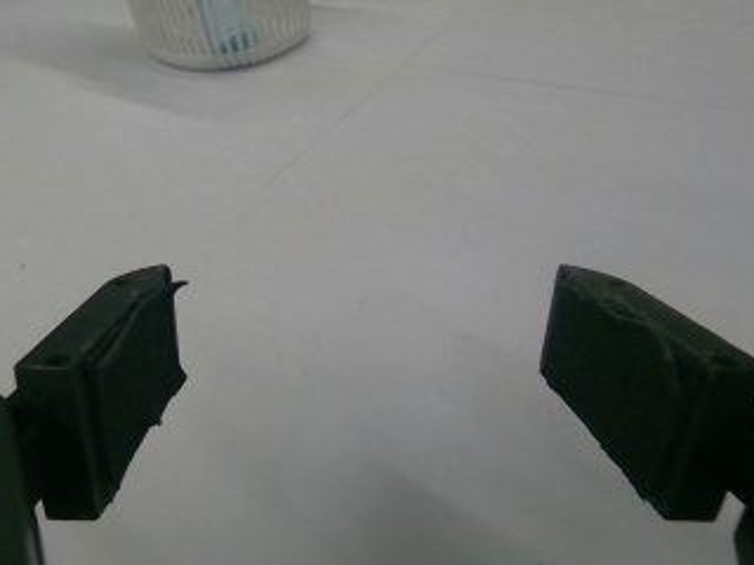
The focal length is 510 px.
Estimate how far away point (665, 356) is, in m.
0.071
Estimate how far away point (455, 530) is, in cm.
12.4
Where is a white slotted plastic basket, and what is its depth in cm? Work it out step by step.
Location: (203, 34)
Opposite edges: (142, 35), (307, 35)
Size in the image = 307 - 142 = 165 px
True size: about 11.0 cm
Distance = focal length * true size / size in the image = 510 * 11.0 / 165 = 34.0 cm
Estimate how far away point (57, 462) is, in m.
0.070
